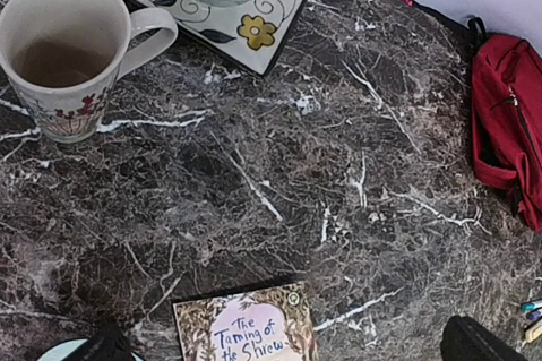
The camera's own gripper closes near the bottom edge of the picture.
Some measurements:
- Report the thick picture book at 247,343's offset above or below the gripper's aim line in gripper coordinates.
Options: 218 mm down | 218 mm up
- 218 mm down
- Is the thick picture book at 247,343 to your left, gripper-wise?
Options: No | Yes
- Yes
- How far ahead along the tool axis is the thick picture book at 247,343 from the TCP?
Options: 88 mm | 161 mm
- 161 mm
